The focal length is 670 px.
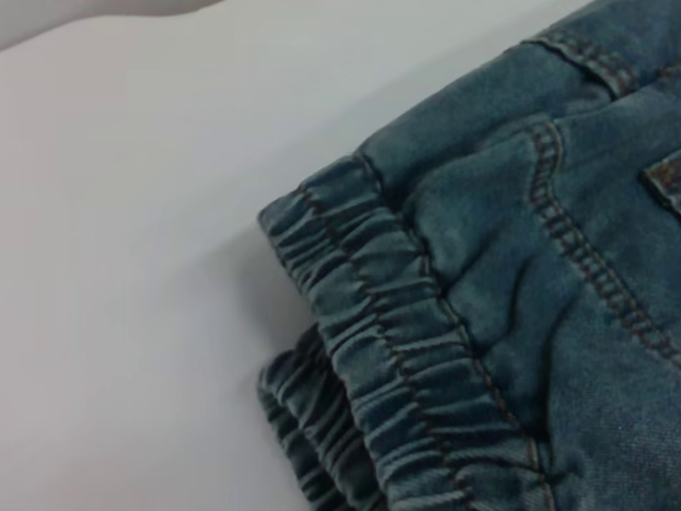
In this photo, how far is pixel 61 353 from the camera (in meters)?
0.241

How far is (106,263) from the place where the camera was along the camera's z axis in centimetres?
25.4

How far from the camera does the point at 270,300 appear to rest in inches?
9.57

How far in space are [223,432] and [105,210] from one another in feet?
0.334

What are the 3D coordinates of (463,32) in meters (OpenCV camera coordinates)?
(0.053, -0.096, 0.289)

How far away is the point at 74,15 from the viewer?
12.02 inches

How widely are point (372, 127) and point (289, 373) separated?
110 mm

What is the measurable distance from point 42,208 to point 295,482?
147 millimetres

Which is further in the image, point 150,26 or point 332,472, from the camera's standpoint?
point 150,26

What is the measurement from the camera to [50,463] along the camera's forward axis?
0.225 m

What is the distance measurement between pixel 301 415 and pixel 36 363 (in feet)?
0.332

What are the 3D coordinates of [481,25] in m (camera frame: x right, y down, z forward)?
(0.060, -0.099, 0.289)

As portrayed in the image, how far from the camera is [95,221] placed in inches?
10.31

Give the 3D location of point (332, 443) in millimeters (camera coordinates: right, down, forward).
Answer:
(-3, 59, 210)

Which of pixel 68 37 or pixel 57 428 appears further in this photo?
pixel 68 37

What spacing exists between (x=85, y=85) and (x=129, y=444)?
0.156 m

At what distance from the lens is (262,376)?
8.86 inches

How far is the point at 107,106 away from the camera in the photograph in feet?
0.933

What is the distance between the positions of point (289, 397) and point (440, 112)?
0.114m

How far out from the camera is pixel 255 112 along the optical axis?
27.8 cm
